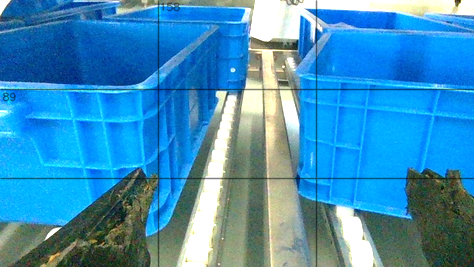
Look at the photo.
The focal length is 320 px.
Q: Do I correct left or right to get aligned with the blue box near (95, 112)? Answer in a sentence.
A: It's left for the blue box near (95, 112).
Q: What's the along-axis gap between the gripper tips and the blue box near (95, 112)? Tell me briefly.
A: Still 156 millimetres.
